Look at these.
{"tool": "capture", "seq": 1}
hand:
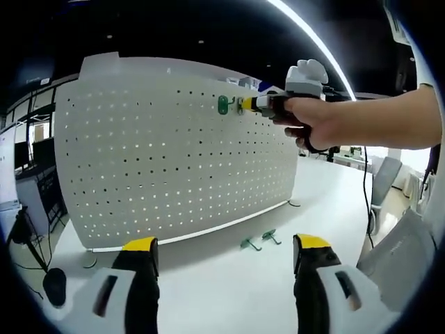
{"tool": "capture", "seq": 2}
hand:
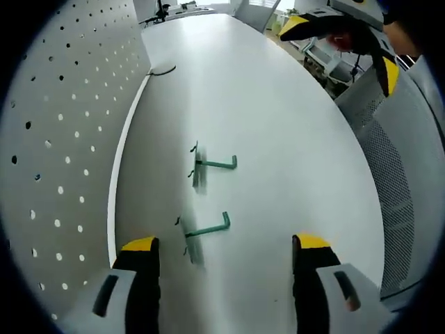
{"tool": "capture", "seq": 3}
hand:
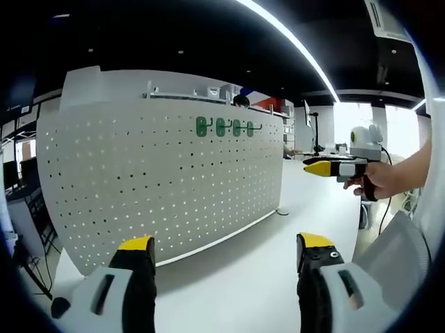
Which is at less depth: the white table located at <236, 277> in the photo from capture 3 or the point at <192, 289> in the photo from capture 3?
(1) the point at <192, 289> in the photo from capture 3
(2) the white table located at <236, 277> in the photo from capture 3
1
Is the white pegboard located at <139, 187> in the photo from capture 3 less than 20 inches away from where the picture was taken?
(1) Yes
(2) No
1
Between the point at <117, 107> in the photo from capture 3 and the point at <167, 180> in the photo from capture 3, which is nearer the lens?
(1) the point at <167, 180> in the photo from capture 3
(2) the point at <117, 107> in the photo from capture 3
2
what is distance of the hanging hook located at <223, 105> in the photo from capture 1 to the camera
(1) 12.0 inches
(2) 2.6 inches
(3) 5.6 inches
1
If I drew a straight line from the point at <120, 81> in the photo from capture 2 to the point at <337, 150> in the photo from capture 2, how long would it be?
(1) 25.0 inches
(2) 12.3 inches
2
